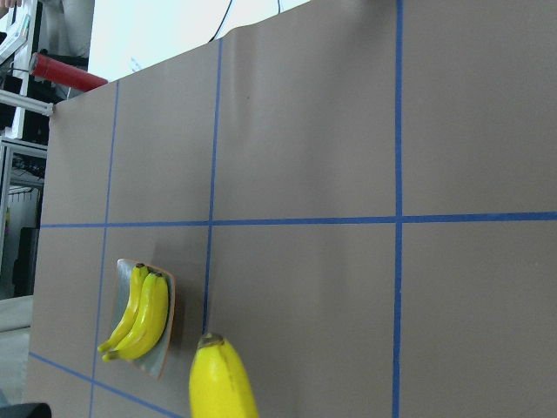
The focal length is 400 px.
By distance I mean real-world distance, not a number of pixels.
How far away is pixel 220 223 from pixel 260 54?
1.136 feet

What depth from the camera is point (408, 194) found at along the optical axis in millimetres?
588

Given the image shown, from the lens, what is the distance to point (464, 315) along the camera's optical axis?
0.526 metres

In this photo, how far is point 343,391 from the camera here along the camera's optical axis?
61.9 cm

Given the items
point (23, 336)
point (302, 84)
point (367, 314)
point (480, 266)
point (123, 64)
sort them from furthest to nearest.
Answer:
point (23, 336) > point (123, 64) > point (302, 84) > point (367, 314) > point (480, 266)

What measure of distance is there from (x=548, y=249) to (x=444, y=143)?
18.8 cm

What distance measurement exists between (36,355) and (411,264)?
121.3 centimetres

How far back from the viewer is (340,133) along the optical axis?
0.667 m

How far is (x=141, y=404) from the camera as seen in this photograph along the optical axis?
35.81 inches

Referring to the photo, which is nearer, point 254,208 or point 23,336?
point 254,208

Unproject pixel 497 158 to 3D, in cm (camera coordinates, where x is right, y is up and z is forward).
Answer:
(28.4, 6.4, 52.1)

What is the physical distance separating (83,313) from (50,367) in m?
0.241

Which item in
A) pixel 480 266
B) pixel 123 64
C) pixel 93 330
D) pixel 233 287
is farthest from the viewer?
pixel 123 64

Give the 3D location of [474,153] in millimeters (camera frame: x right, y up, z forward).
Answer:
(263, 72, 539)

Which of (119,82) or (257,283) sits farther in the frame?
(119,82)

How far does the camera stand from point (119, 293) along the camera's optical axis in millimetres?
910

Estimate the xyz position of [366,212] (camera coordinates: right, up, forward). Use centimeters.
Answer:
(13.7, -0.8, 62.5)

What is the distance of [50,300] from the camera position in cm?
122.1

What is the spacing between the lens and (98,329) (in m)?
1.046

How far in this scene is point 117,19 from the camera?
1.360m

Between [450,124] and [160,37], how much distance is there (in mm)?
948

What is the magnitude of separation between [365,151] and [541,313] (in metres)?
0.321

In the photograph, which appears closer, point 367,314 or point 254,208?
point 367,314
